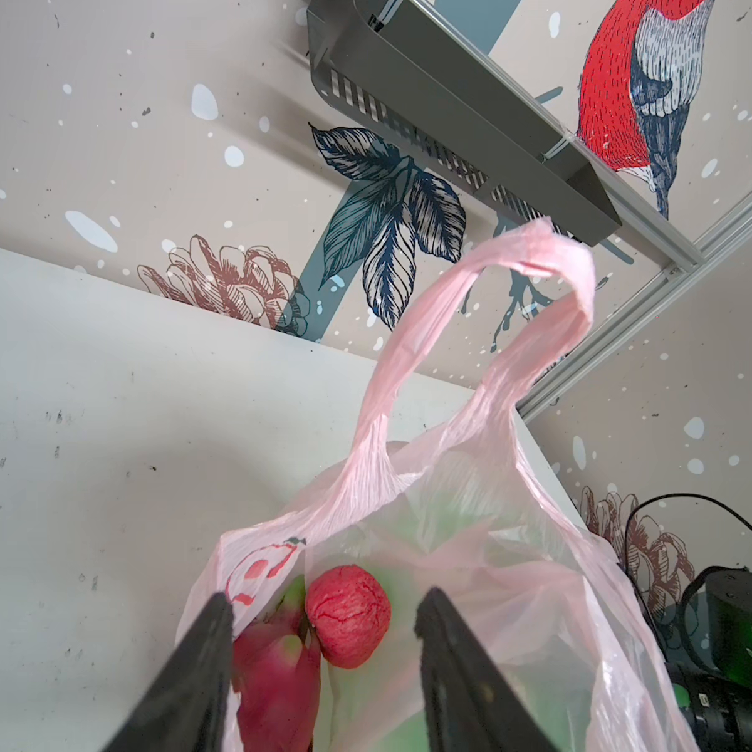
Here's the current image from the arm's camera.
Input: wrist view, fingers at the dragon fruit at <275, 651>, up or down? Answer in JSON.
Output: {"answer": "down"}
Input: Determine the left-right offset of the dragon fruit at <275, 651> from the fingertips. [mm] Answer in JSON. Positive means right.
Output: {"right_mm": -33}
Input: How much reach is still needed along the approach axis to get level with the dragon fruit at <275, 651>? [mm] Answer in JSON.
Output: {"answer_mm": 119}
